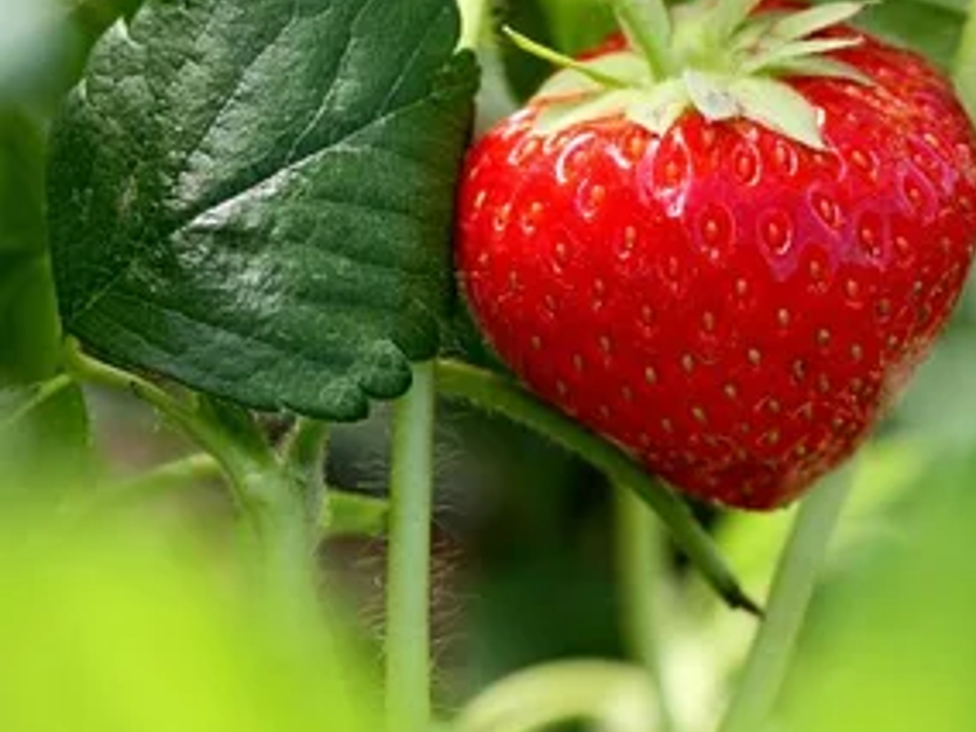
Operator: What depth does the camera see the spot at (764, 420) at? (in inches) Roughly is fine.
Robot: 12
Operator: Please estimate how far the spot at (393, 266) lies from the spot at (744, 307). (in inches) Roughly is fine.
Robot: 1
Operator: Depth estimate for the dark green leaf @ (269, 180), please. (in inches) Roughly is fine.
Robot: 11
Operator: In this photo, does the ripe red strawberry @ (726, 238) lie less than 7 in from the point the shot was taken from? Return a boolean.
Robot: False
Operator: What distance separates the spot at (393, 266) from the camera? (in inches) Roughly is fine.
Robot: 11
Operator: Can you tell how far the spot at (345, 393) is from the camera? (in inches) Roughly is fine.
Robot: 11
